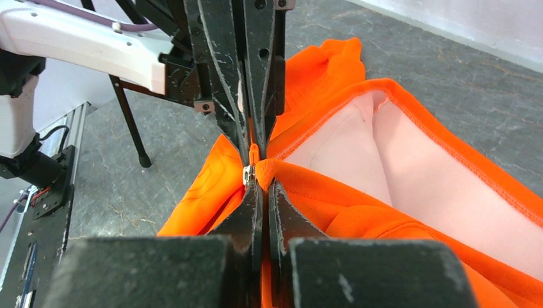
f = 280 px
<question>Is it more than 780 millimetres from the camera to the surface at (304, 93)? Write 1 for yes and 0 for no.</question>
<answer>0</answer>
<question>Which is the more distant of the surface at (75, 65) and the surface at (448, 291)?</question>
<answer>the surface at (75, 65)</answer>
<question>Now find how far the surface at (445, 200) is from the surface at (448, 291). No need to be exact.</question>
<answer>299 millimetres</answer>
